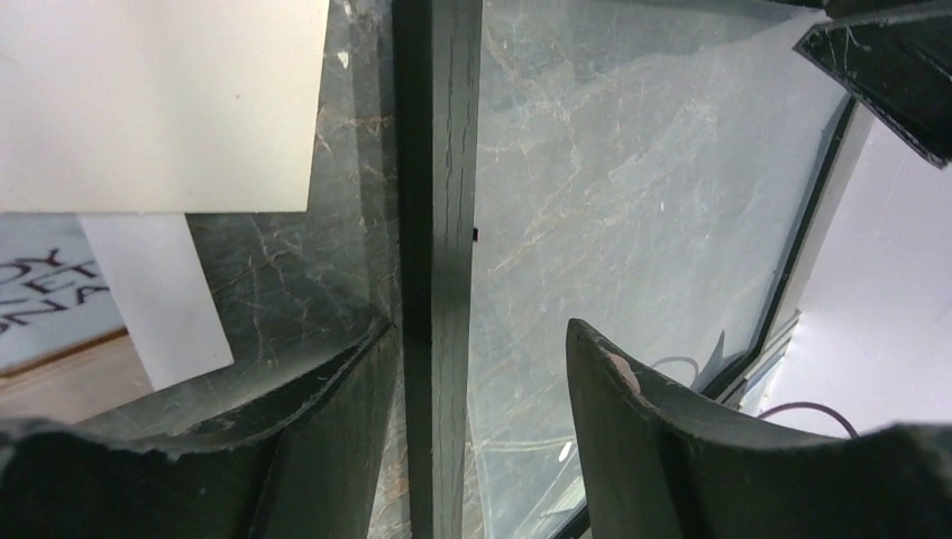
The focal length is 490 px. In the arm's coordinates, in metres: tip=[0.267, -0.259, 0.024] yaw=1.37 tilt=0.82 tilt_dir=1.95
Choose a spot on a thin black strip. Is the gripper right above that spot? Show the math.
Thin black strip: at (438, 27)
Spot straight below the gripper: (453, 316)
Gap right in the image ≈ -0.005 m
Gap up in the image ≈ 0.084 m
Image right, in the arm's axes = (cos(yaw), sin(yaw)) = (cos(1.37), sin(1.37)) = (0.199, 0.980)
Image up, in the arm's axes = (-sin(yaw), cos(yaw)) = (-0.980, 0.199)
Move = gap right × image right + gap up × image up = -0.005 × (0.199, 0.980) + 0.084 × (-0.980, 0.199) = (-0.083, 0.012) m
Target = tip + move = (0.267, -0.259) + (-0.083, 0.012) = (0.184, -0.247) m
Length of the move = √((-0.083)² + 0.012²) = 0.084 m
Lined up (within 0.02 m)? 0.084 ≥ 0.02, so no
